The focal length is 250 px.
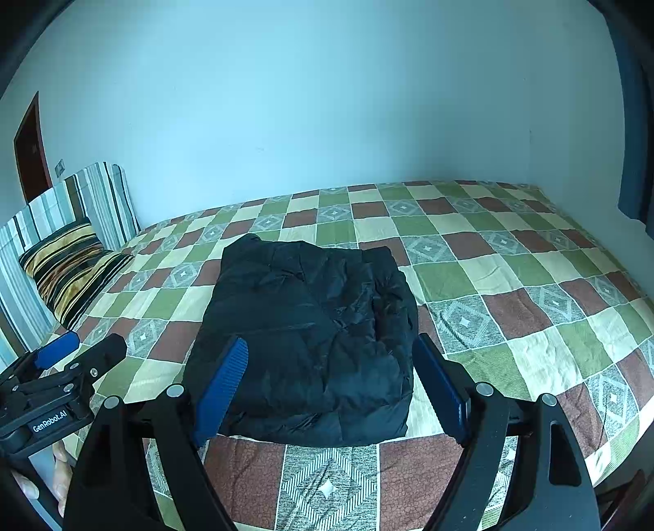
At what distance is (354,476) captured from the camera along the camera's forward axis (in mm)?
188

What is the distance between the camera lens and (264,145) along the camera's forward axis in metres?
0.820

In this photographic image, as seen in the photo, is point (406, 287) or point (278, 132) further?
point (278, 132)

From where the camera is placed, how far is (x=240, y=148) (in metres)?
0.824

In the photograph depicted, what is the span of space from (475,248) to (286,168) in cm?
69.9

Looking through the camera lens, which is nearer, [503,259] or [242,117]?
[503,259]

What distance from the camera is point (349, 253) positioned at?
14.74 inches

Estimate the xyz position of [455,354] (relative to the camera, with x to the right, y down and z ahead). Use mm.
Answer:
(168, 109, 296)

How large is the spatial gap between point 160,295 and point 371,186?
2.437ft

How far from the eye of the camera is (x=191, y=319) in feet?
1.425

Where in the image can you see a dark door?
(30, 150)

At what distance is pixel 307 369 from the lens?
20.8cm

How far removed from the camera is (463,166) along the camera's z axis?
2.637ft

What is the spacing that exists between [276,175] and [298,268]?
66.5 centimetres

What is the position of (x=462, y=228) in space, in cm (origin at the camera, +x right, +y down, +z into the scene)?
(32.6, -11.3, 55.5)

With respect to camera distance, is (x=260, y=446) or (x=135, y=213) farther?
(x=135, y=213)

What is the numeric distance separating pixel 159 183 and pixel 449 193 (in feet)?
3.951

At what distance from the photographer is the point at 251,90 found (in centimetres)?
70.0
